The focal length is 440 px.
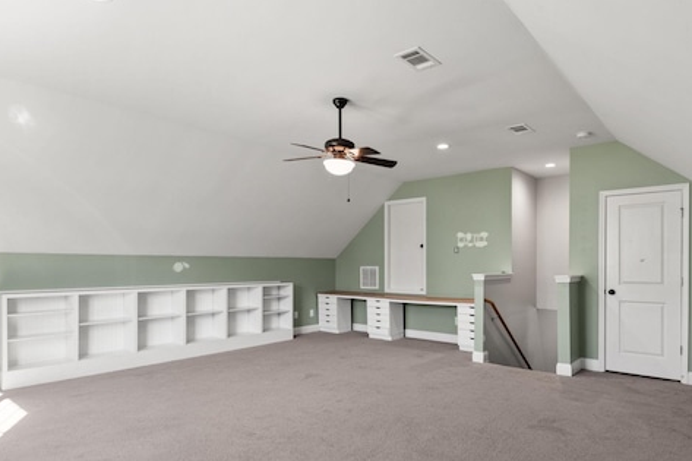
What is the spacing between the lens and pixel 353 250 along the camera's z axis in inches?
333

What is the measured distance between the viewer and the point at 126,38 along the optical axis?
122 inches

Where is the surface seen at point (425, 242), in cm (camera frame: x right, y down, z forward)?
(136, 22, 748)

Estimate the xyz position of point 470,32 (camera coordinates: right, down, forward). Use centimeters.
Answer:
(82, -129, 294)

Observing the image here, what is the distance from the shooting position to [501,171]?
6771 millimetres

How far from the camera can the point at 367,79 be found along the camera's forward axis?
12.1ft

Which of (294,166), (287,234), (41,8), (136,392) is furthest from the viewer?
(287,234)

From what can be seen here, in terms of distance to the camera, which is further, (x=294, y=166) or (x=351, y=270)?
(x=351, y=270)

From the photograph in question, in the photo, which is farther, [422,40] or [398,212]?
[398,212]

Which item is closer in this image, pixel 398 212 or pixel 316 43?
pixel 316 43

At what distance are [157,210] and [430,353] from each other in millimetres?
4122

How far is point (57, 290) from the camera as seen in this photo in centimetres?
507

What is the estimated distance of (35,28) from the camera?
9.83ft

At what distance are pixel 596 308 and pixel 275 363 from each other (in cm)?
402

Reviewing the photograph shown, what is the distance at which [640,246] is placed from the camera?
4913mm

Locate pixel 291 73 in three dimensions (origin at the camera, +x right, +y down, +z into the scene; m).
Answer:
(-0.43, -1.24, 3.61)

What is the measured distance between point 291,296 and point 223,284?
1.26 m

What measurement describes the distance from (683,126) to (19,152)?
5.60 m

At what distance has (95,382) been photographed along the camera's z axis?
4737 millimetres

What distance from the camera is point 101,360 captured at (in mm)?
5157

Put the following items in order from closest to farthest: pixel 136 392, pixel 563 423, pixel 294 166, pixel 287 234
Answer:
1. pixel 563 423
2. pixel 136 392
3. pixel 294 166
4. pixel 287 234

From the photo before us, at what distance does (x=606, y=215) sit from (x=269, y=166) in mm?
4275

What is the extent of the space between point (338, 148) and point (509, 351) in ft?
15.0
